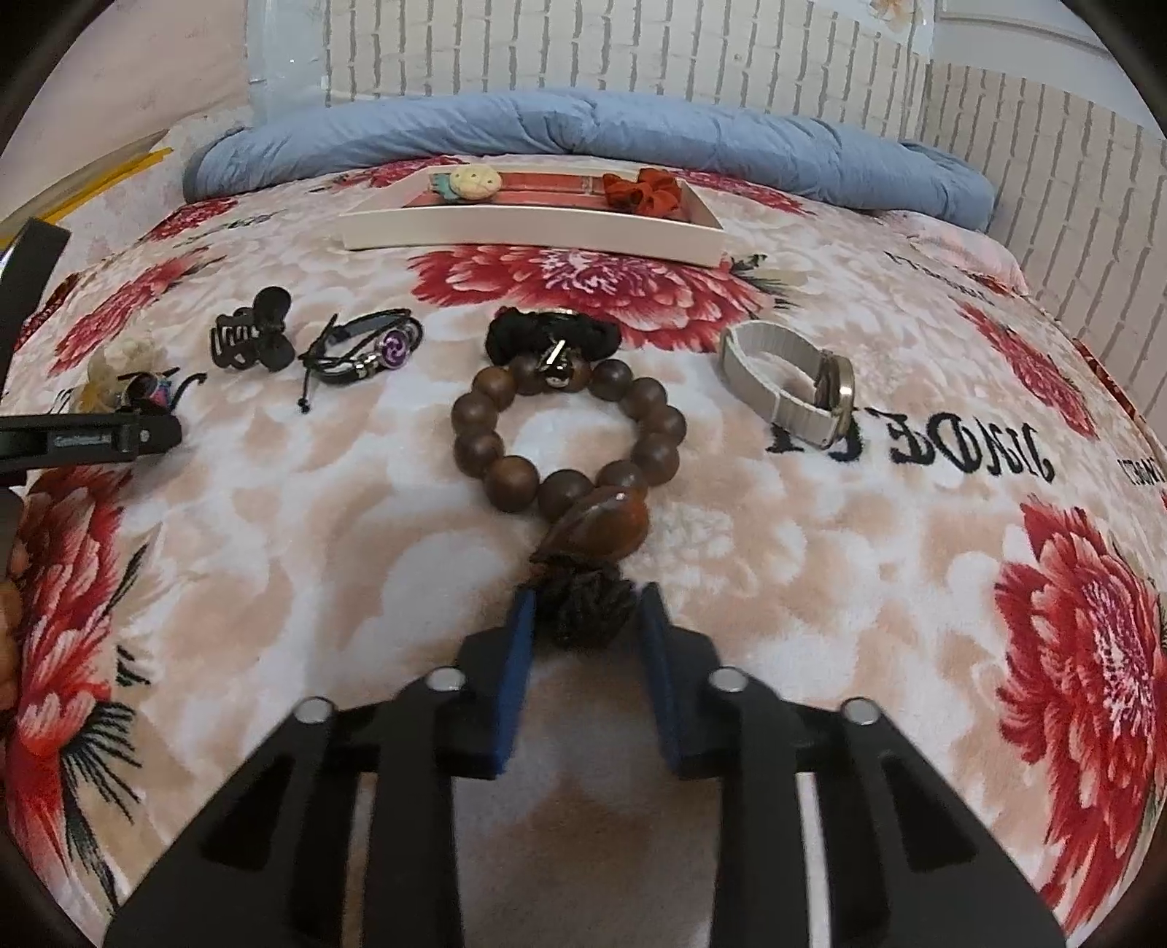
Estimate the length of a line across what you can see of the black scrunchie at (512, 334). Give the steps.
True size ≈ 6.4 cm
Edges: (486, 336), (620, 336)
Size in the image = 620 - 486 = 134 px
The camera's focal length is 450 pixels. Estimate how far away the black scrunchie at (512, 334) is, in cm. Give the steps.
Depth = focal length · true size / size in the image = 450 · 6.4 / 134 = 21.5 cm
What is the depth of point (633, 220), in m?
0.307
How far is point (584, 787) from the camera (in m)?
0.086
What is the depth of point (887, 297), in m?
0.355
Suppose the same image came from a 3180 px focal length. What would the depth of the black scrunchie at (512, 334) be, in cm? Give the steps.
Depth = focal length · true size / size in the image = 3180 · 6.4 / 134 = 151.9 cm
